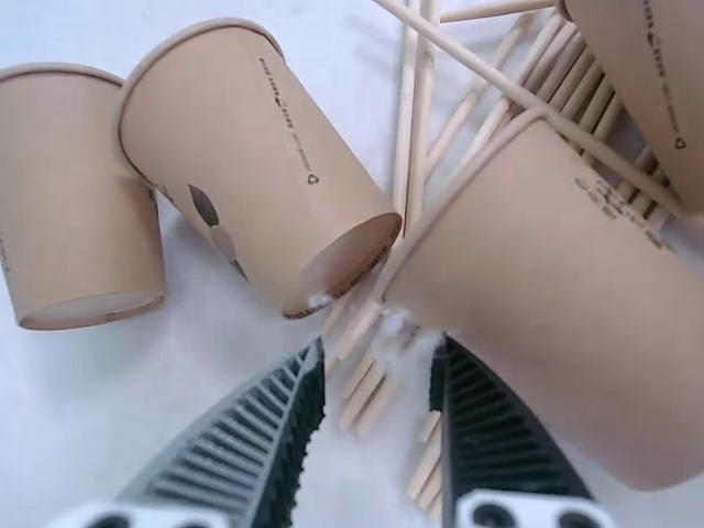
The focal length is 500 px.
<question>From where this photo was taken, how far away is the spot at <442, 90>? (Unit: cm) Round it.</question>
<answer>21</answer>
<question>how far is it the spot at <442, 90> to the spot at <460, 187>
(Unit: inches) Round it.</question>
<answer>4</answer>
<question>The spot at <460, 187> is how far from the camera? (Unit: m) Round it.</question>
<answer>0.12</answer>
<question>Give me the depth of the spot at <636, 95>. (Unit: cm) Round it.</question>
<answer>15</answer>
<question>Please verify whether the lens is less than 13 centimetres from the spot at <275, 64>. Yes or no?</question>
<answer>No.</answer>
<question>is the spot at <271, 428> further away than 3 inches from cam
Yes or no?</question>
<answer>Yes.</answer>
